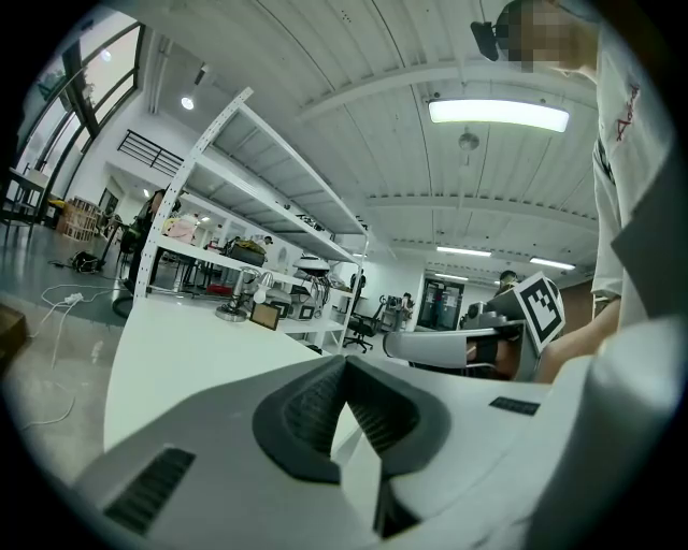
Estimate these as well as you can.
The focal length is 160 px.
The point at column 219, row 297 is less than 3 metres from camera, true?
Yes

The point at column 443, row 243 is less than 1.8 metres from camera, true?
No

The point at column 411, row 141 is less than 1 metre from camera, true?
No

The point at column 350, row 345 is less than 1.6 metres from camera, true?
No

